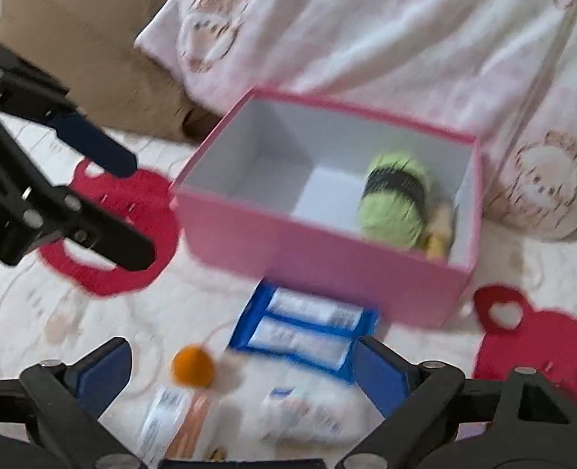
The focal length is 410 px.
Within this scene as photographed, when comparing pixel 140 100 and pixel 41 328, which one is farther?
pixel 140 100

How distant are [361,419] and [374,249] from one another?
0.14 meters

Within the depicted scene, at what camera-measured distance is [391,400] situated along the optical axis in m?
0.10

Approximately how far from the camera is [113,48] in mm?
577

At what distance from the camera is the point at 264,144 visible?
0.56 meters

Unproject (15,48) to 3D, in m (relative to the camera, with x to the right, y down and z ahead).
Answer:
(-0.536, -0.389, 0.654)

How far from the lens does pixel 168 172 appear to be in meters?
0.56

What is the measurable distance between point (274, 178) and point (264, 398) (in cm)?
29.5

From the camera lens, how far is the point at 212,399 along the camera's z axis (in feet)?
1.06

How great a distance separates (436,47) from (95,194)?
0.48m

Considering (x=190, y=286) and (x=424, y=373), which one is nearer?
(x=424, y=373)

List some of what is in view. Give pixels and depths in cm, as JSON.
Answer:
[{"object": "brown pillow", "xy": [77, 28], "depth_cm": 58.9}, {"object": "orange ball", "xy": [193, 366], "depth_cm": 33.6}, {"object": "white packet", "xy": [306, 416], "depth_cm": 32.3}, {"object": "pink patterned pillow", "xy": [387, 0], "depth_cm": 43.0}, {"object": "green yarn ball", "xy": [396, 200], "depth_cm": 42.9}, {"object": "blue pack", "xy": [306, 329], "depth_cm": 38.8}]

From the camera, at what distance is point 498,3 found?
37.8 centimetres

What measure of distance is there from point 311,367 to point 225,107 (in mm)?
373

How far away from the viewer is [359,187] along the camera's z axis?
537mm

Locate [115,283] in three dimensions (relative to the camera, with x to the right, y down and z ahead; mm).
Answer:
(-193, 54, 438)

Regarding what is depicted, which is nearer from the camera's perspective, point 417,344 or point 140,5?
point 417,344

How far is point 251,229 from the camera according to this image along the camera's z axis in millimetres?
380
